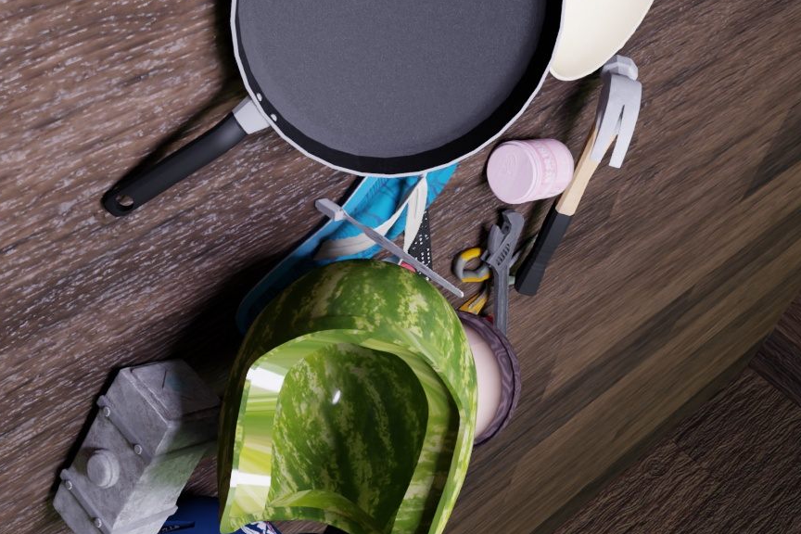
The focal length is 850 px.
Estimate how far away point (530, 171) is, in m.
0.894
